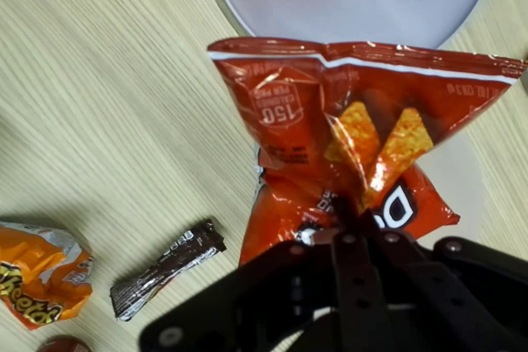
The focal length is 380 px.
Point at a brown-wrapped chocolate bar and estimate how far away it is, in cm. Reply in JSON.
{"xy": [197, 245], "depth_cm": 36.5}
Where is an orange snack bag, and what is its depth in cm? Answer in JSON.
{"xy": [35, 264], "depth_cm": 31.1}
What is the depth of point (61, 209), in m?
0.353
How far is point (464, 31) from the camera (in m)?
0.366
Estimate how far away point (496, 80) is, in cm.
12.8
